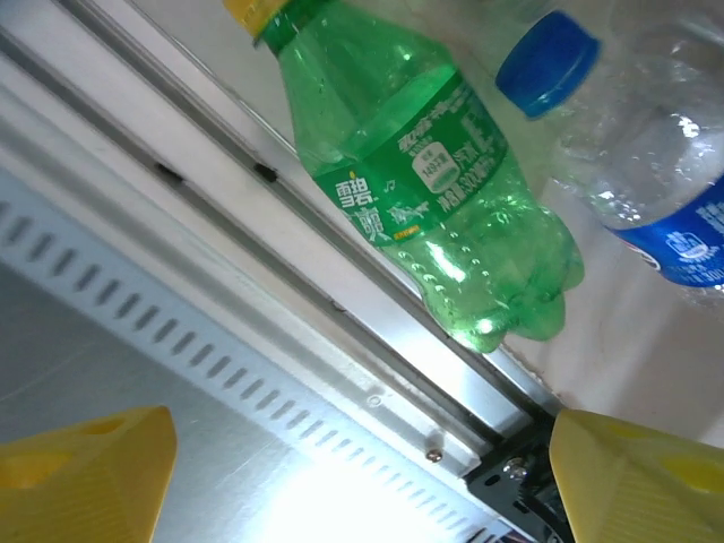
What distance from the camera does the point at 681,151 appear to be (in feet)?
0.475

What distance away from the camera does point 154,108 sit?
178mm

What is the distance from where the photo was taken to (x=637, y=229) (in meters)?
0.159

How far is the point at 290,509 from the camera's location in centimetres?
28.9

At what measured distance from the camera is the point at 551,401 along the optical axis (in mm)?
259

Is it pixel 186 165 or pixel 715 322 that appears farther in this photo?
pixel 715 322

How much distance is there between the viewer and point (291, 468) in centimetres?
27.2

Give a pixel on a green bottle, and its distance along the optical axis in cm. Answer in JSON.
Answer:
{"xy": [441, 192], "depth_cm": 13.4}

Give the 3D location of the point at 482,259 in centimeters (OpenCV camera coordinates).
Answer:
(4.2, -0.4, 15.1)

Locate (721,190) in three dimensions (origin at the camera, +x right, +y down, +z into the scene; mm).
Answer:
(118, -26, 143)

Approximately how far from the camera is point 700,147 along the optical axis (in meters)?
0.143

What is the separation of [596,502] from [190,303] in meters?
0.189

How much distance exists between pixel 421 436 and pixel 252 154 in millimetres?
184

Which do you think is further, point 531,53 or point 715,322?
point 715,322

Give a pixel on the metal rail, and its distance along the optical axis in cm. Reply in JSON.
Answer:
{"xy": [339, 294], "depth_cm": 22.0}

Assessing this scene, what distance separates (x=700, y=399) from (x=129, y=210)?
329 mm

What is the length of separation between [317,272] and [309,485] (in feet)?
0.495

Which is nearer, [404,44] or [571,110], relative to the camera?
[404,44]

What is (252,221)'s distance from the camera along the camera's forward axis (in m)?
0.201
